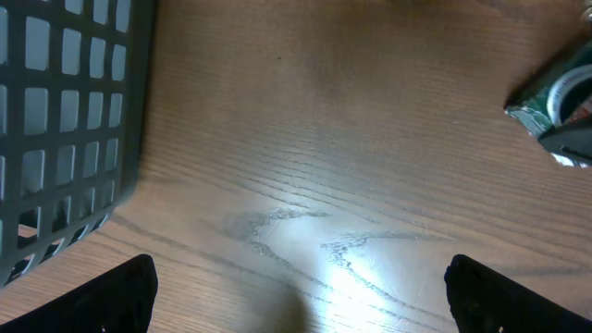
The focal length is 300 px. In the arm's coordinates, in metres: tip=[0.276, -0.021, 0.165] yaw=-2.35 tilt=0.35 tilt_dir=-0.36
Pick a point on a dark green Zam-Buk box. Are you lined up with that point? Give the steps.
Dark green Zam-Buk box: at (549, 105)
Spot straight below the gripper: (326, 176)
Gap right in the image ~ 0.155 m
Gap up in the image ~ 0.062 m
Image right, in the arm's axes = (cos(yaw), sin(yaw)) = (cos(-2.35), sin(-2.35)) = (-0.703, -0.711)
Image up, in the arm's axes = (-sin(yaw), cos(yaw)) = (0.711, -0.703)
Move = gap right * image right + gap up * image up = 0.155 * (-0.703, -0.711) + 0.062 * (0.711, -0.703) = (-0.065, -0.154) m
Goal = tip + move = (0.276, -0.021) + (-0.065, -0.154) = (0.211, -0.175) m
Length of the move = sqrt((-0.065)**2 + (-0.154)**2) = 0.167 m
Lined up (within 0.02 m)? 0.167 >= 0.02, so no
